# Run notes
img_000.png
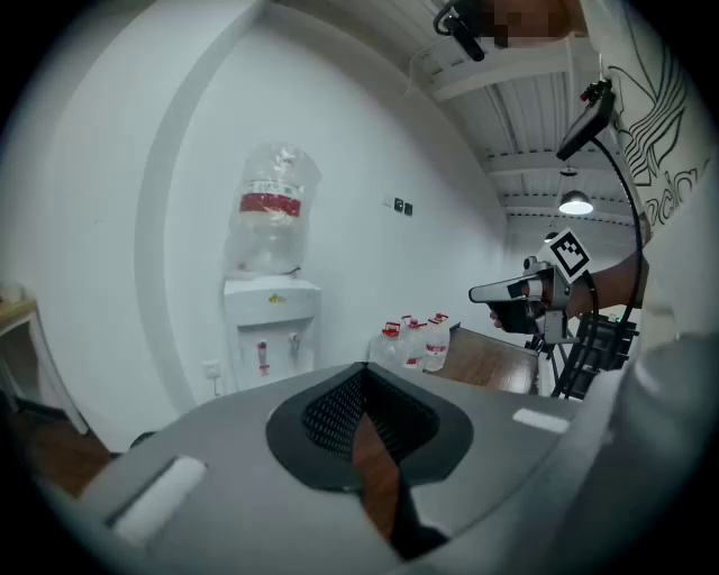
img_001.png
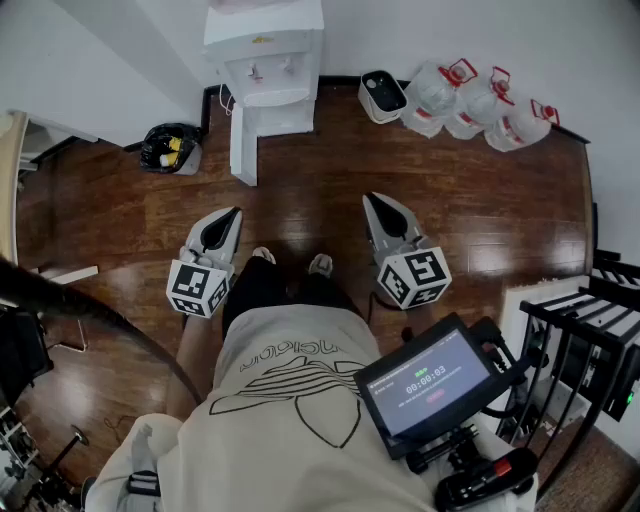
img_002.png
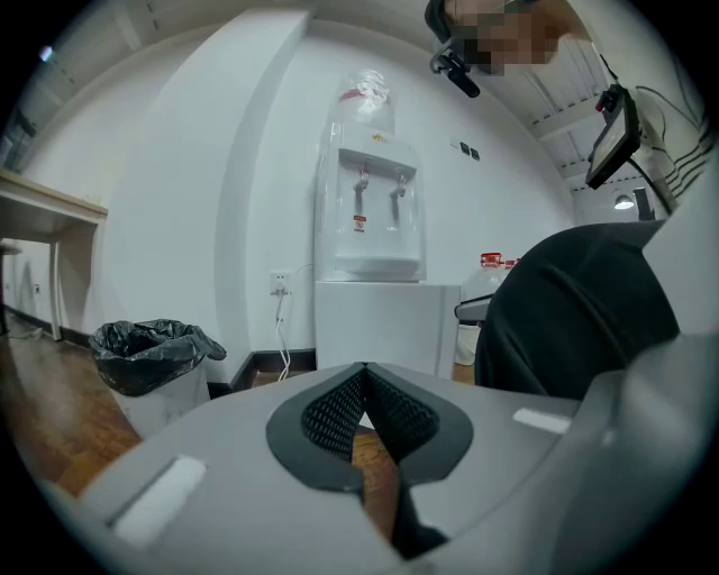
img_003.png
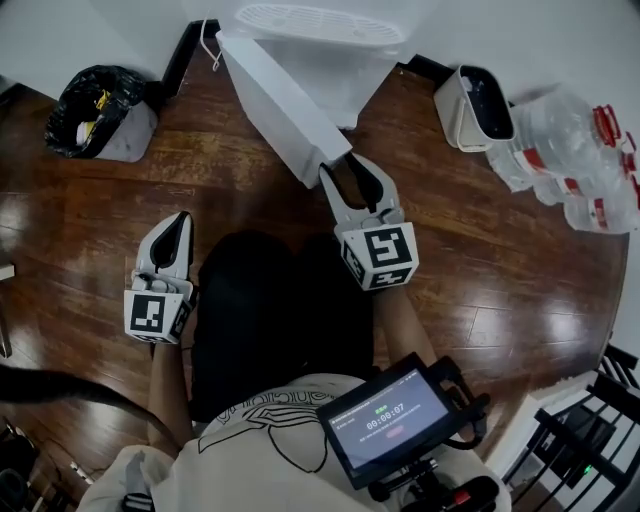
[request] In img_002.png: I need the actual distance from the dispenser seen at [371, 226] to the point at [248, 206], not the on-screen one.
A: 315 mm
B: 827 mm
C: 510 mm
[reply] C
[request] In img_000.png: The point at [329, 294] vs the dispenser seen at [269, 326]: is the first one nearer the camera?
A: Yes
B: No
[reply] B
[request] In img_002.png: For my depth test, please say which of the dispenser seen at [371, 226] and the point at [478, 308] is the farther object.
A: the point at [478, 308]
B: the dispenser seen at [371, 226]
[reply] B
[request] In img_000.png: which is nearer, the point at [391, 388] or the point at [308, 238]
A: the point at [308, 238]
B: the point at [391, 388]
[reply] B
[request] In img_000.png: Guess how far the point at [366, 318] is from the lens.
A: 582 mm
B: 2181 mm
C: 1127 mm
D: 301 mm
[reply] C
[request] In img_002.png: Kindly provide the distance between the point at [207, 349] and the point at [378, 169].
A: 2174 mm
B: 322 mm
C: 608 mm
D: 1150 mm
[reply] C
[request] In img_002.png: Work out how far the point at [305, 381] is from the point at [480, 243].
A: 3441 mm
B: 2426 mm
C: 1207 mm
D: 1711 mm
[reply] C
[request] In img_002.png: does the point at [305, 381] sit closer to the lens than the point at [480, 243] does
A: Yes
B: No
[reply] A
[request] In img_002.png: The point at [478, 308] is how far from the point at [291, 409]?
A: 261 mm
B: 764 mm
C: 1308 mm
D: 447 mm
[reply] A
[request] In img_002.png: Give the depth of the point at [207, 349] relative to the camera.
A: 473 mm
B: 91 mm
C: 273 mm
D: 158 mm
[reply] C
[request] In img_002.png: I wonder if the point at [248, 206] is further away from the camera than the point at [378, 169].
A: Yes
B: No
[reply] A
